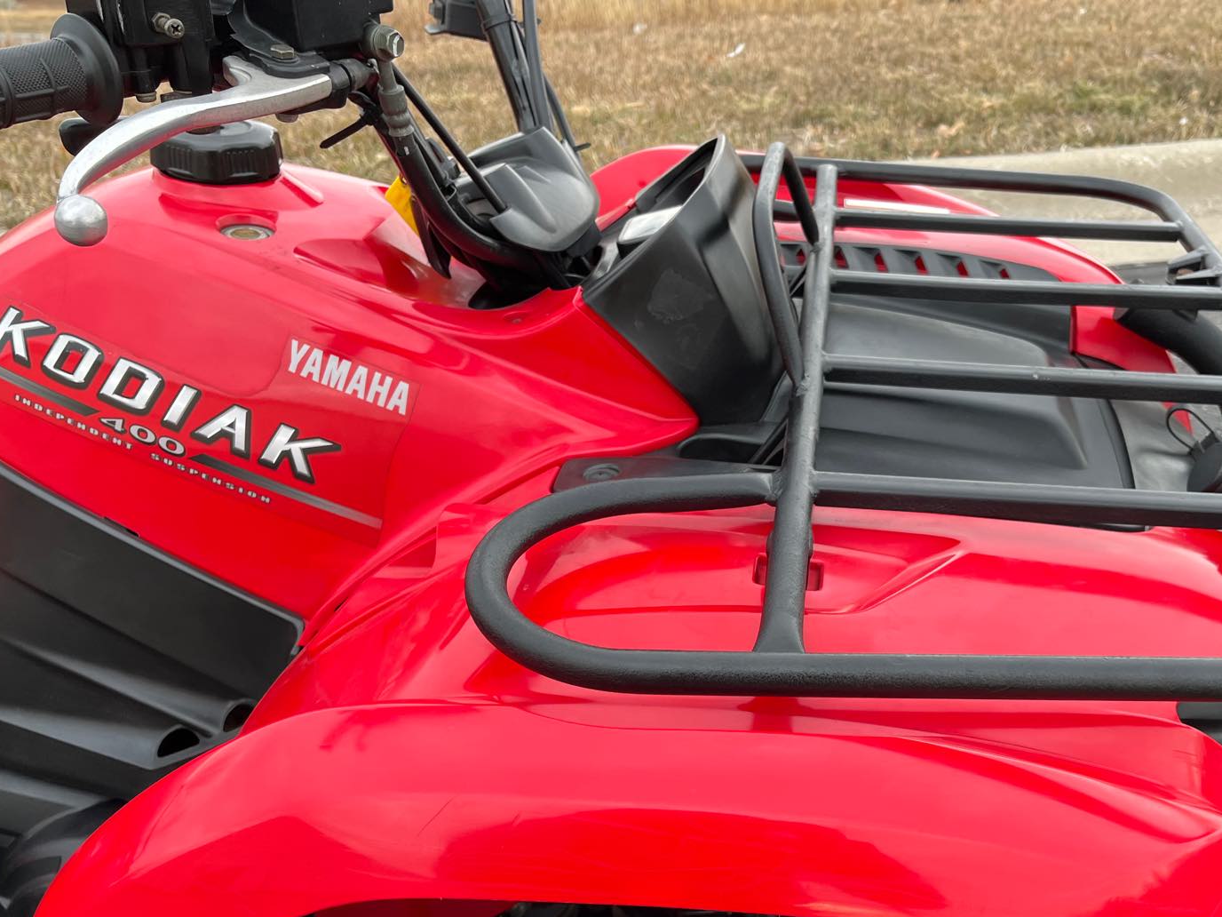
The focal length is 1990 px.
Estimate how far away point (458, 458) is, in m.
1.179
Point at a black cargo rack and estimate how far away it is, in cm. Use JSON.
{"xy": [979, 498], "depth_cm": 101.0}
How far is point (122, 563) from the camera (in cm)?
121.0
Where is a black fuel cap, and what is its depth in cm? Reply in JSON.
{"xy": [222, 154], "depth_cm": 122.2}
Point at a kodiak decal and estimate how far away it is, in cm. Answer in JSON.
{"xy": [157, 400], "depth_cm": 117.1}
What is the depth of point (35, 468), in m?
1.193
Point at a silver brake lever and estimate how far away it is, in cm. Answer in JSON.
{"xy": [171, 123], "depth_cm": 98.9}
